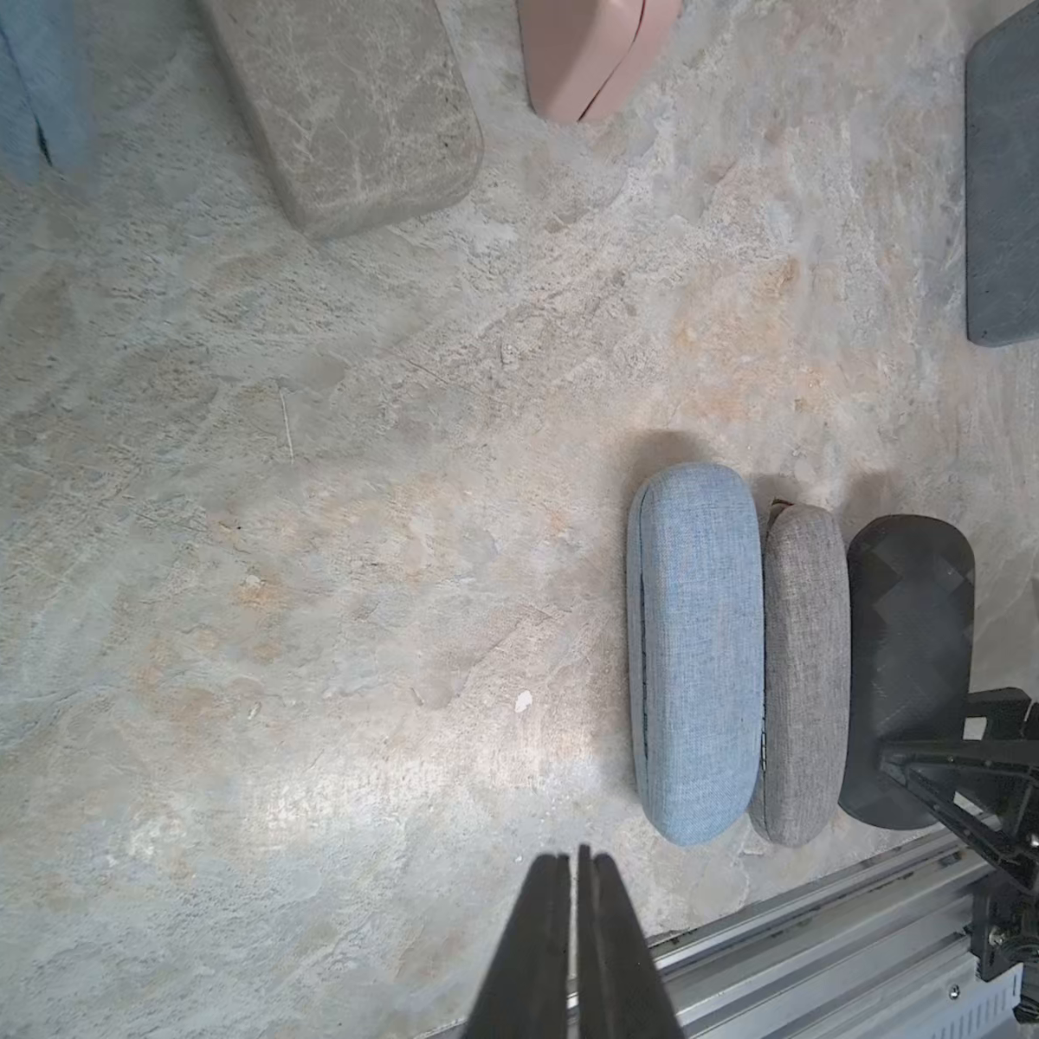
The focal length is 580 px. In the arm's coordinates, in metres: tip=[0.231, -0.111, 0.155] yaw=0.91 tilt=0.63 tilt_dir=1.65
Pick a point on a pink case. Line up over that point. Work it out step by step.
Pink case: at (591, 45)
Going straight down, the gripper lands at: (399, 665)
Gap right in the image ≈ 0.053 m
Gap up in the image ≈ 0.193 m
Image right, in the arm's axes = (cos(yaw), sin(yaw)) = (cos(0.91), sin(0.91)) = (0.614, 0.790)
Image up, in the arm's axes = (-sin(yaw), cos(yaw)) = (-0.790, 0.614)
Move = gap right · image right + gap up · image up = 0.053 · (0.614, 0.790) + 0.193 · (-0.790, 0.614) = (-0.120, 0.160) m
Goal = tip + move = (0.231, -0.111) + (-0.120, 0.160) = (0.111, 0.049) m
Length of the move = √((-0.120)² + 0.160²) = 0.200 m
Lined up to begin with (within 0.02 m)? 0.200 ≥ 0.02, so no
